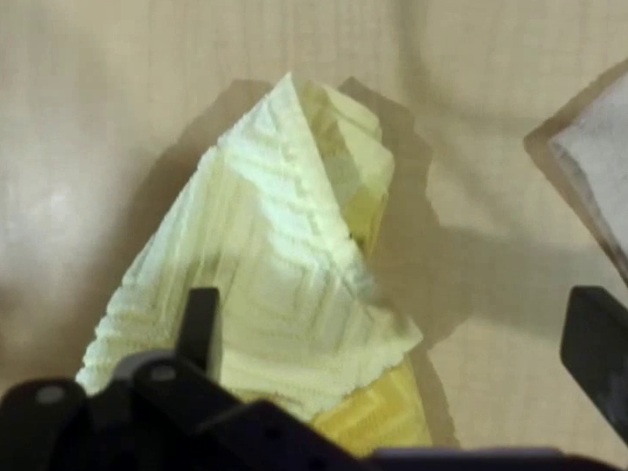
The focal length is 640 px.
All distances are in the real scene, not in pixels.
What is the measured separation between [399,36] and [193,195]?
0.372 ft

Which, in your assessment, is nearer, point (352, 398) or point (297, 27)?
point (352, 398)

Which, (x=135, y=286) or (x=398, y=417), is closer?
(x=135, y=286)

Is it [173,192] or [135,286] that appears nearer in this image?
[135,286]

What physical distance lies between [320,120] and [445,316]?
0.339 ft

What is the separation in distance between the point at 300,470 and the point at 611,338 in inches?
3.51

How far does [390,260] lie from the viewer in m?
0.278

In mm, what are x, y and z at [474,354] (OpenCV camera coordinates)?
(69, 52, 279)

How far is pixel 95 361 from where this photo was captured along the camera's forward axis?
0.721ft

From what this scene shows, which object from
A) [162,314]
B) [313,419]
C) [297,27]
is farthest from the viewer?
[297,27]

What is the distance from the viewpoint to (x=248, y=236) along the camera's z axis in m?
0.227

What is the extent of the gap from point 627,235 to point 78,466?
23.2cm

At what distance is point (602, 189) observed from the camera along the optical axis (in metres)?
0.259

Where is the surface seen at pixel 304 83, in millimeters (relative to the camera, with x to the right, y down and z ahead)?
(-4, -57, 243)

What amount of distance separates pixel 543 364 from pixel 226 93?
7.07 inches

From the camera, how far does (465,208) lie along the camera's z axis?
0.274m

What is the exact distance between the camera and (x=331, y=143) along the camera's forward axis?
0.240 metres

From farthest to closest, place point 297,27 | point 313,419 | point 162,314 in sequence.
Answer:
1. point 297,27
2. point 313,419
3. point 162,314

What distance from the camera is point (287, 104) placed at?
8.86 inches

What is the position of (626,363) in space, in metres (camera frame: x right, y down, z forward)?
(0.065, 0.027, 0.137)

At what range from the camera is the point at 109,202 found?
0.284 meters

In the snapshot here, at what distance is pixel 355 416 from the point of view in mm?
250

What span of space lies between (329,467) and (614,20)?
0.246 metres
